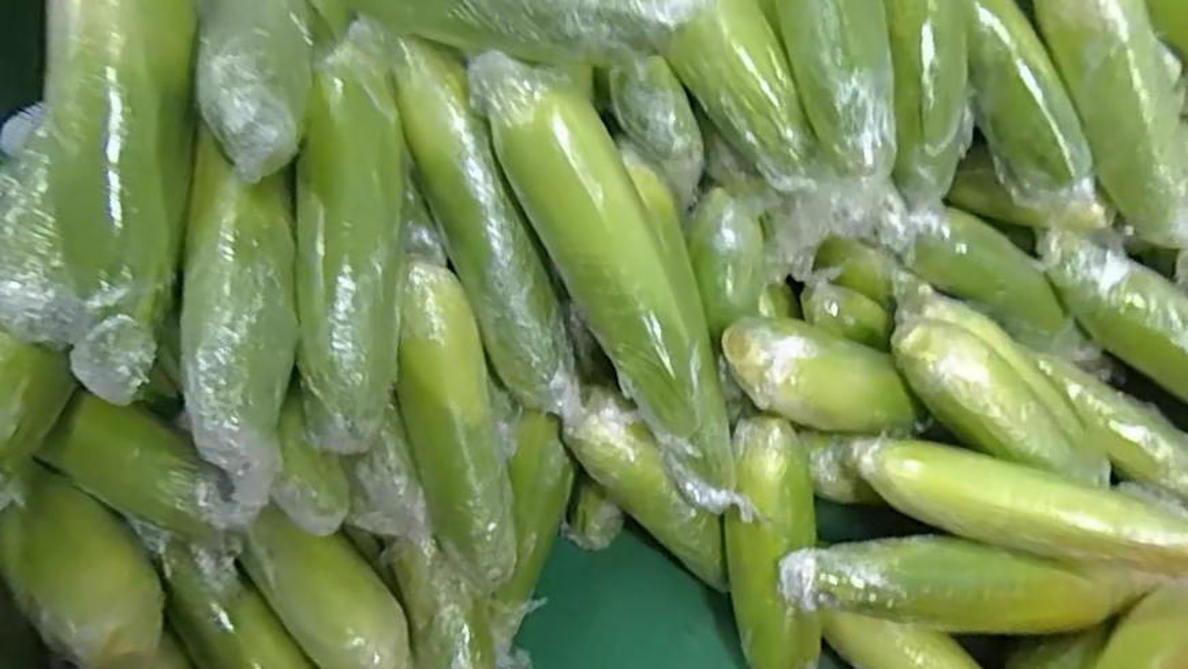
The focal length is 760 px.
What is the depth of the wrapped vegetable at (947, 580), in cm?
47.6
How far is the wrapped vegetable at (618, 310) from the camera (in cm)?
42.6
